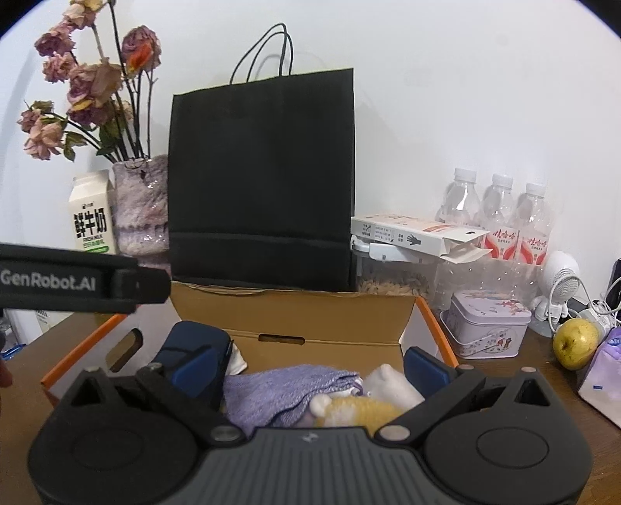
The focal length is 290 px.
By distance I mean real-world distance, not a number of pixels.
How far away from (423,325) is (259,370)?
18.4 centimetres

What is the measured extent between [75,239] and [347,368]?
45.4cm

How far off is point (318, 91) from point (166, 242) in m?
0.297

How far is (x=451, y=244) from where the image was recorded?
27.3 cm

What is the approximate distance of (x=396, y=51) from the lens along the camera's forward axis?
12.51 inches

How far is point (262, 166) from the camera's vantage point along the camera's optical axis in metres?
0.319

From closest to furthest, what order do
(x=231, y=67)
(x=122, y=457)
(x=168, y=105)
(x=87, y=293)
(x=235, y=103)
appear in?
1. (x=122, y=457)
2. (x=87, y=293)
3. (x=235, y=103)
4. (x=231, y=67)
5. (x=168, y=105)

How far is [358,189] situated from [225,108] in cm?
22.3

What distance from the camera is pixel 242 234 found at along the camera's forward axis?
0.354 meters

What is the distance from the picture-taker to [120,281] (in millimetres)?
77

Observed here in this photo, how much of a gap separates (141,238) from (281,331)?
251 millimetres

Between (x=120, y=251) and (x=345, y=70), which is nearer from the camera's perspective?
(x=345, y=70)

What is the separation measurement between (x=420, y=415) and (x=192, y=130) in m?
0.390

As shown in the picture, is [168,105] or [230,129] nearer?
[230,129]

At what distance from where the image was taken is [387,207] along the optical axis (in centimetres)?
41.4

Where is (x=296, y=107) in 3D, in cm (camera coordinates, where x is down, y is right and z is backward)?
(-19.4, -1.6, -28.3)

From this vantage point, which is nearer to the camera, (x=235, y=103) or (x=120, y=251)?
(x=235, y=103)

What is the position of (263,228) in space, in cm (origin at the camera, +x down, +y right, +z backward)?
(-6.4, -5.8, -34.5)

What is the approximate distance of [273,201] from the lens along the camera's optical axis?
1.083 feet

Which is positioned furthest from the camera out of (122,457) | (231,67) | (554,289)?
(231,67)

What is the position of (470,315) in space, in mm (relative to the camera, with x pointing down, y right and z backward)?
(41, 188, -304)

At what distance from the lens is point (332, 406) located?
153mm

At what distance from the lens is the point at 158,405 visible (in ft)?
0.219
